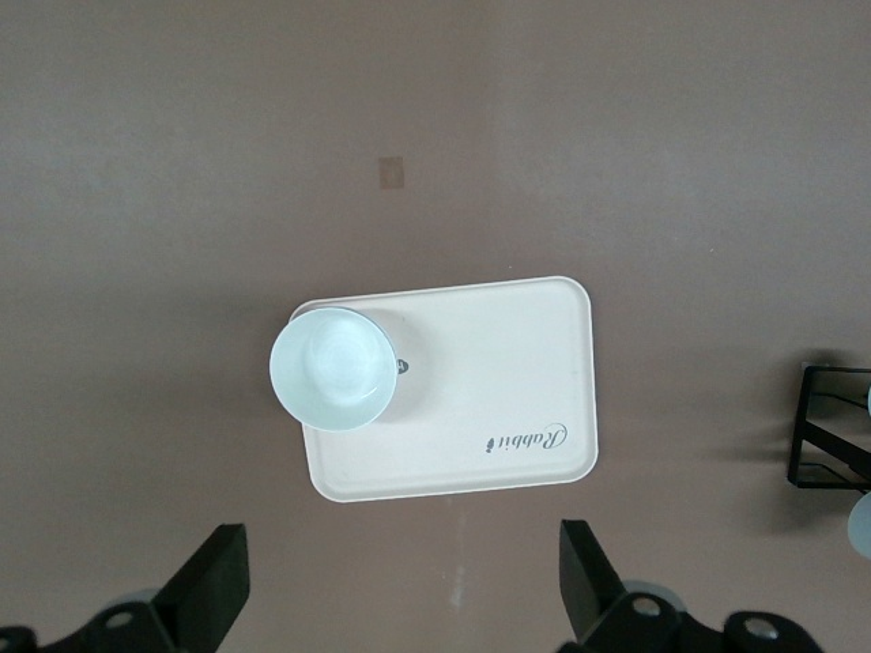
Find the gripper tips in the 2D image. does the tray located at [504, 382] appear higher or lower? Higher.
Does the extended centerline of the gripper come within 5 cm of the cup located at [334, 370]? No.
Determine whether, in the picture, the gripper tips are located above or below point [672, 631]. Above.
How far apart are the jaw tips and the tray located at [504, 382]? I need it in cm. 39.0 cm.
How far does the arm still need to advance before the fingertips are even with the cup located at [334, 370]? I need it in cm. 36.6 cm.
